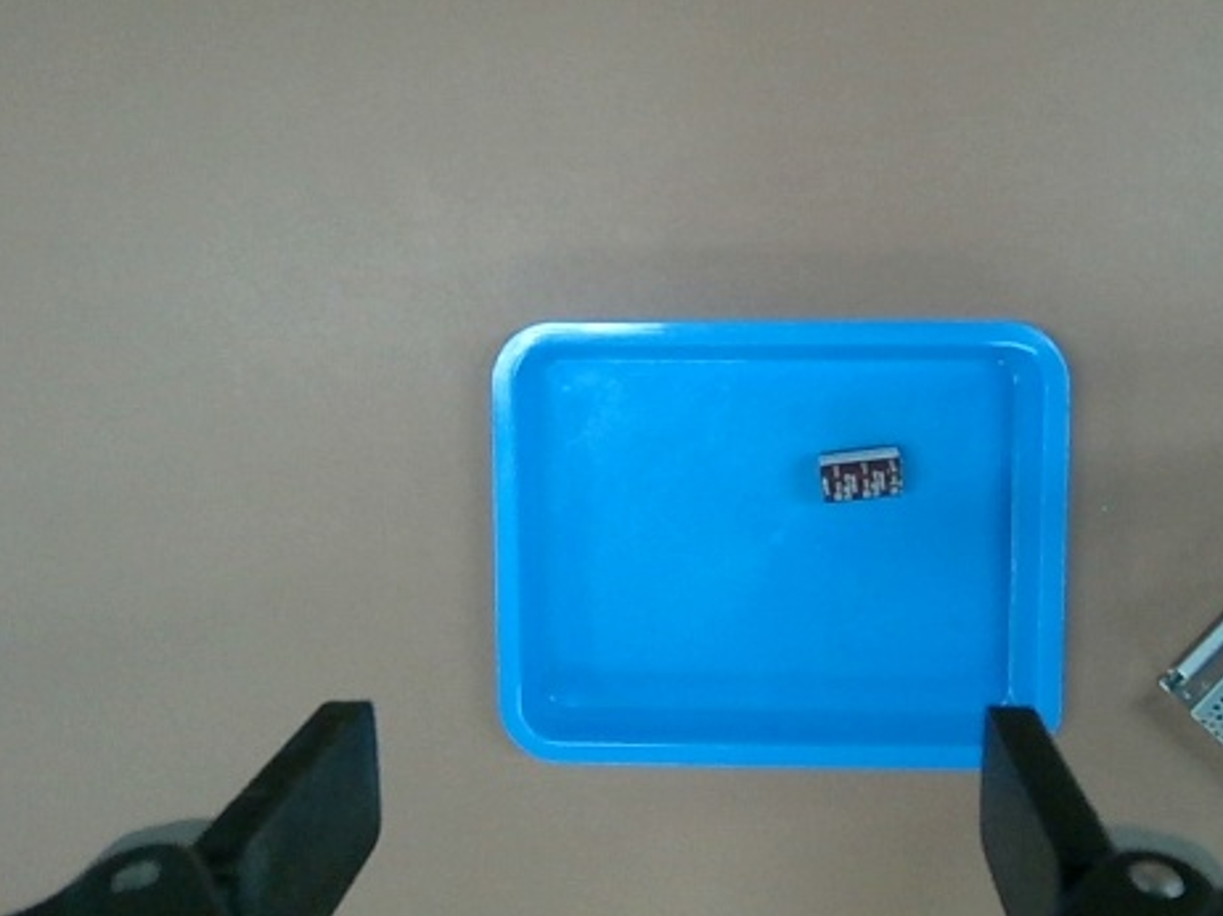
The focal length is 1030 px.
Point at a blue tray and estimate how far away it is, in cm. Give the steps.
Pixel: (697, 610)
Edge pixels: (496, 545), (1062, 545)
Size in the image = 1062 − 496 = 566 px
Physical size ≈ 33.3 cm
Distance from the camera = focal length × physical size ÷ size in the image = 1030 × 33.3 ÷ 566 = 60.6 cm
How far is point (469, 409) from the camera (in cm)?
62.6
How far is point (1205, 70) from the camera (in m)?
0.605
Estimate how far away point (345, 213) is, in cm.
61.9
